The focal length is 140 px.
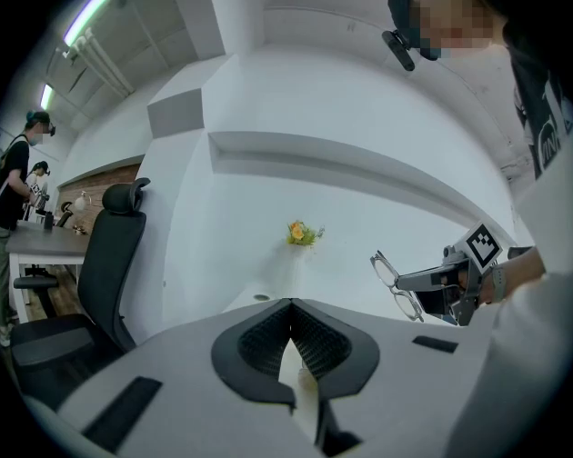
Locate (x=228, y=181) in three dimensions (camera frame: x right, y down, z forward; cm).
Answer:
(-31.4, -26.0, 69.4)

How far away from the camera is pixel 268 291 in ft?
2.00

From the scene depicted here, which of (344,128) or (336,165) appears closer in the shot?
(344,128)

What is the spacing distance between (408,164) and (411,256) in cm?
53.6

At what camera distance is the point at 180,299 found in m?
0.52

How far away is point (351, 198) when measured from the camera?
0.69 meters

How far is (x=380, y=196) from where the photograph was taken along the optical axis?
0.69 meters

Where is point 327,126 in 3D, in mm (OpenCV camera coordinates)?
(204, -508, 572)

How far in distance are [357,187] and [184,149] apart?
3.027 feet

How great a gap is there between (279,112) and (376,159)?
0.57m

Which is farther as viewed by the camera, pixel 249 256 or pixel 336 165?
pixel 336 165

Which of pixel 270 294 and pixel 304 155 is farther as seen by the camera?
pixel 304 155

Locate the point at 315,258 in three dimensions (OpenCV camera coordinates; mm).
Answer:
(137, 142, 642)

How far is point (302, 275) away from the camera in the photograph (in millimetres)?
519

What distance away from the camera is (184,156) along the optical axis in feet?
1.68

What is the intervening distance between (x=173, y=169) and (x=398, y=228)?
48.03 inches

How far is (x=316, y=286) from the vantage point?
622 mm

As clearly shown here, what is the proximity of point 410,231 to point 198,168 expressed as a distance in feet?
4.02

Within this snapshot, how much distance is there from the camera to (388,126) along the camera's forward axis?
59.2 centimetres

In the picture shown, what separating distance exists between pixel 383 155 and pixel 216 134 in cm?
86.3

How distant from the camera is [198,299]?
599 millimetres
